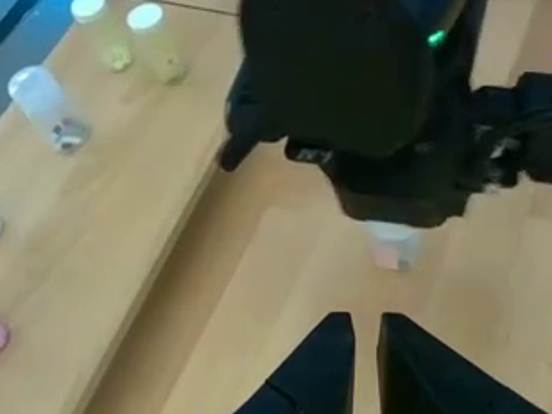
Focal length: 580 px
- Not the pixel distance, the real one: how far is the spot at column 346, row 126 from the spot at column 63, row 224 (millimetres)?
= 304
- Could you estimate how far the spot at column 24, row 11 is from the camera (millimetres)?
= 2143
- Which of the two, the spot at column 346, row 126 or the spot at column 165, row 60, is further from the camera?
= spot at column 165, row 60
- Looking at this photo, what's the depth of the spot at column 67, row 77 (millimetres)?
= 513
